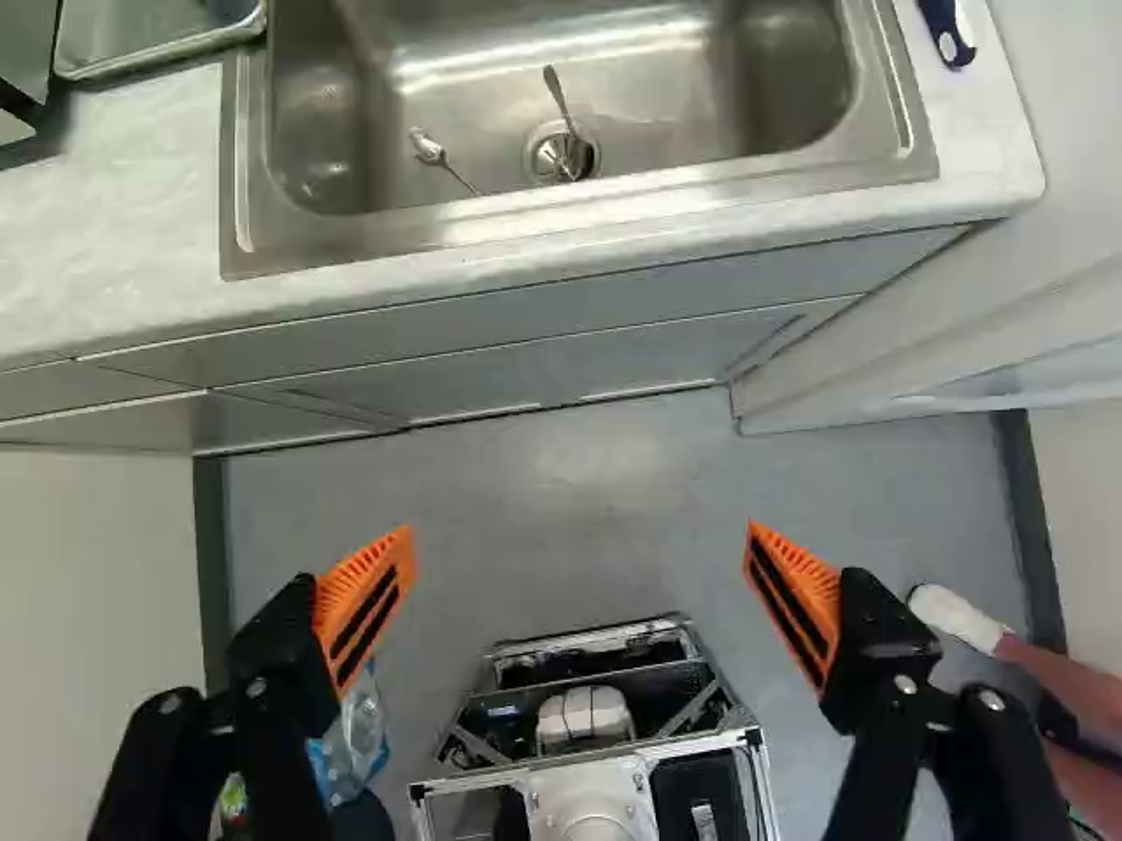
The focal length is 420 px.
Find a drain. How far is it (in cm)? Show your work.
Pixel: (547, 165)
Edges: (525, 153), (598, 153)
Size in the image = 598 - 525 = 73 px
Real size ≈ 10.5 cm
Depth = focal length * real size / size in the image = 420 * 10.5 / 73 = 60.4 cm
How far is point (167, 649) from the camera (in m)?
1.071
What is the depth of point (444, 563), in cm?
118.5
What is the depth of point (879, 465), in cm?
117.0
